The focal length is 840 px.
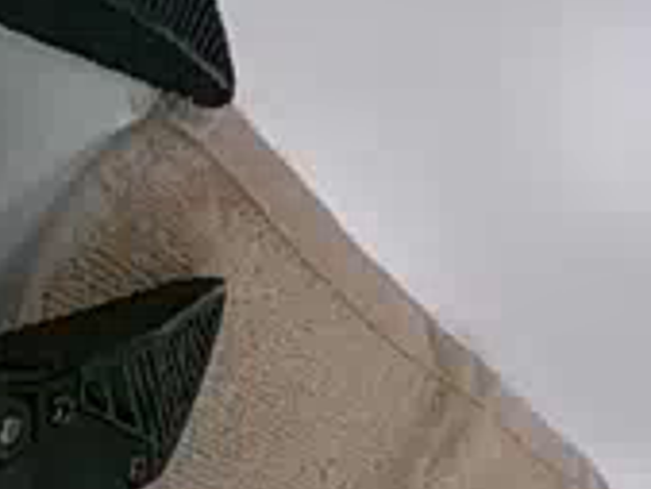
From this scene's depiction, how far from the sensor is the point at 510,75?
0.322 m

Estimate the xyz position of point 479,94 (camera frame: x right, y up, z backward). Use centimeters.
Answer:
(5.8, 5.7, -31.1)

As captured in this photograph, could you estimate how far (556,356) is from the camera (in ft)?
1.253

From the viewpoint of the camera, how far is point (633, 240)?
419 millimetres

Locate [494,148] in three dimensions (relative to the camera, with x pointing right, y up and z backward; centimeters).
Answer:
(6.7, 3.8, -32.4)

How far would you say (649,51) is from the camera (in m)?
0.404

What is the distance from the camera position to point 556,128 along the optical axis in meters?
0.352

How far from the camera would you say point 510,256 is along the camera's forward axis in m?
0.343

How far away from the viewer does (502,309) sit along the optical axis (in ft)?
1.141

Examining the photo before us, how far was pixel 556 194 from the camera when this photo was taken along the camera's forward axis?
1.181ft

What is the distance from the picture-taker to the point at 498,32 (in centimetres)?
31.4

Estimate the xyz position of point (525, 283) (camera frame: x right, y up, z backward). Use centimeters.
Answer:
(8.7, -1.7, -35.6)
